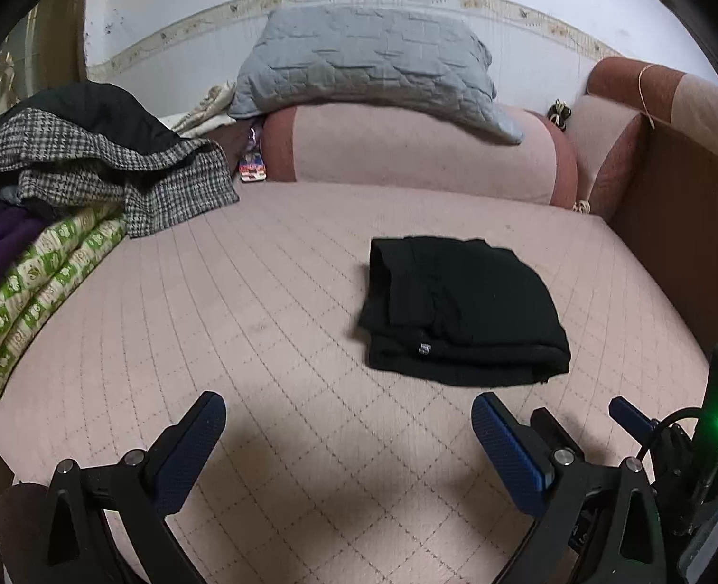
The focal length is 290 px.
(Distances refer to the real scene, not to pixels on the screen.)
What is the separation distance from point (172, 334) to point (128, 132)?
440 millimetres

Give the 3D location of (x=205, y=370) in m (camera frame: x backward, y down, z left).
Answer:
(-0.236, 0.071, 0.142)

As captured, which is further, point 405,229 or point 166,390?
point 405,229

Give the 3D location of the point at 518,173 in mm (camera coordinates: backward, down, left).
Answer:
(-564, -279, -369)

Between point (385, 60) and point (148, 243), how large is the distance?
23.18 inches

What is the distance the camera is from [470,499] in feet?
0.513

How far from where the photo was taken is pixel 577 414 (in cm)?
20.0

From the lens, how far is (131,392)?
0.203 metres

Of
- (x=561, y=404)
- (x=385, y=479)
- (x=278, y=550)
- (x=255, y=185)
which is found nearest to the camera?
(x=278, y=550)

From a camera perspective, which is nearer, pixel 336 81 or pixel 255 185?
pixel 336 81

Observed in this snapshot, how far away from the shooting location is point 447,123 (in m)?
0.546

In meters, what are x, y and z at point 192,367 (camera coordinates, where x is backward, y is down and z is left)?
(-0.237, 0.070, 0.157)

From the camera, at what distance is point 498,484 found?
0.163 meters

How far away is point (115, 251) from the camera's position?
40.9cm

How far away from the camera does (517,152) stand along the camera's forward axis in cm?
54.3

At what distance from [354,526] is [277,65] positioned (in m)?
0.768

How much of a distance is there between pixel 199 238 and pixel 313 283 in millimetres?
237

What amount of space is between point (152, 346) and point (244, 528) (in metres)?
0.210

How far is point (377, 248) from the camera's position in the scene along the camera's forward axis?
0.966ft

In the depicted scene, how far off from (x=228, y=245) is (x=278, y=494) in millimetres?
349

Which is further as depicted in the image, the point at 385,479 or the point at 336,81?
the point at 336,81

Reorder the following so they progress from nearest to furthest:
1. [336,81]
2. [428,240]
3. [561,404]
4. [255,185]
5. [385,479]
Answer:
[385,479] → [561,404] → [428,240] → [336,81] → [255,185]

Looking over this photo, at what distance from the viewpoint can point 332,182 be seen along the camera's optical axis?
62.8cm
